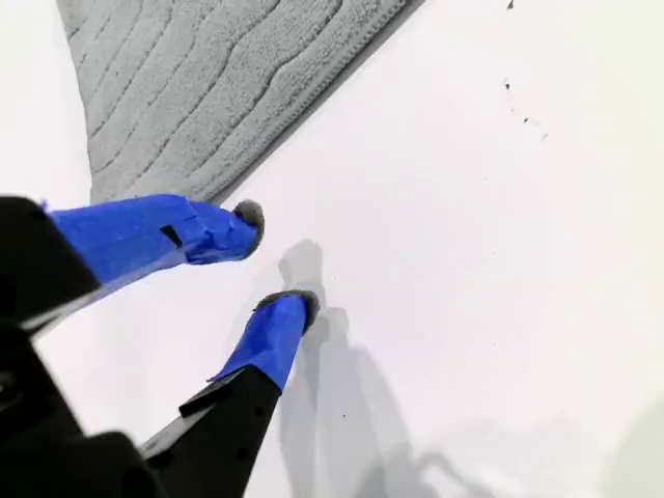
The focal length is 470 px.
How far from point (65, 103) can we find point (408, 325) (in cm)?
25.2

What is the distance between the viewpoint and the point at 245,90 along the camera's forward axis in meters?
0.168

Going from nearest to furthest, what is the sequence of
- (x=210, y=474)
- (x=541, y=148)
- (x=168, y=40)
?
1. (x=210, y=474)
2. (x=541, y=148)
3. (x=168, y=40)

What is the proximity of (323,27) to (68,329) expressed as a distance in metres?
0.216

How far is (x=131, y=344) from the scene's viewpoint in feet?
0.716

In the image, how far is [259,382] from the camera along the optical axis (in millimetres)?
98

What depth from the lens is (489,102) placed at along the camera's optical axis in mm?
117

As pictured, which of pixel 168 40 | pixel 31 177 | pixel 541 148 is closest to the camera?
pixel 541 148

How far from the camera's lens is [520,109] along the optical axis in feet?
0.369

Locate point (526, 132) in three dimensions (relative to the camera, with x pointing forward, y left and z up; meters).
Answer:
(0.111, -0.045, 0.027)

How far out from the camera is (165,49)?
0.668 feet

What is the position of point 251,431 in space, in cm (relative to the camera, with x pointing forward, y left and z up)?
(8.9, 1.6, -3.5)

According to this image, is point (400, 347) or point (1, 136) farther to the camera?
point (1, 136)

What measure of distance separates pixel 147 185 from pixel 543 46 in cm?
16.9

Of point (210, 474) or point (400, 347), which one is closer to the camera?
point (210, 474)

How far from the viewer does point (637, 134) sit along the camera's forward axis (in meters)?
0.097

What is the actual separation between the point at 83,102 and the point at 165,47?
0.087m

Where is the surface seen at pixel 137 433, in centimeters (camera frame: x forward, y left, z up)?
(21.3, 9.0, -8.4)

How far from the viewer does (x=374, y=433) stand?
135 mm

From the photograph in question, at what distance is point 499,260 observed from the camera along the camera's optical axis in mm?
115

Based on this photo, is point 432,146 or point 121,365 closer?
point 432,146

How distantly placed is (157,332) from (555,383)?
0.532ft

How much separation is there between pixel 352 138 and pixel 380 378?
0.235 ft
